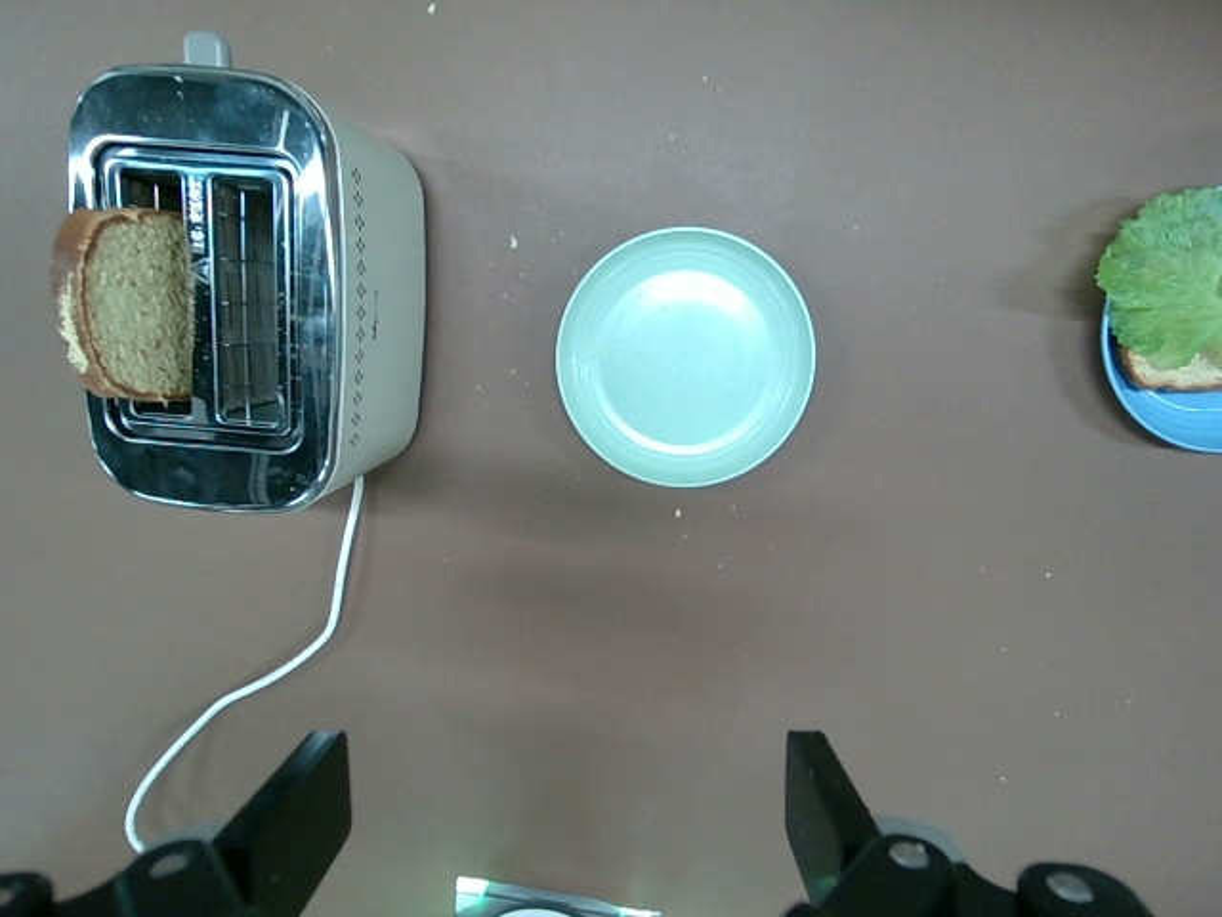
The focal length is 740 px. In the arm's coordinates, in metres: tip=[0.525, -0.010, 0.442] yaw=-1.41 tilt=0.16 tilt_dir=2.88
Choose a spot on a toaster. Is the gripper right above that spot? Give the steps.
Toaster: at (373, 287)
Where the gripper would land: (639, 417)
Gap right in the image ≈ -0.163 m
Gap up in the image ≈ 0.105 m
Image right, in the arm's axes = (cos(yaw), sin(yaw)) = (cos(-1.41), sin(-1.41)) = (0.160, -0.987)
Image up, in the arm's axes = (-sin(yaw), cos(yaw)) = (0.987, 0.160)
Move = gap right · image right + gap up · image up = -0.163 · (0.160, -0.987) + 0.105 · (0.987, 0.160) = (0.078, 0.178) m
Target = tip + move = (0.525, -0.010) + (0.078, 0.178) = (0.603, 0.168) m
Distance to move = √(0.078² + 0.178²) = 0.194 m
Lined up (within 0.02 m)? 0.194 ≥ 0.02, so no
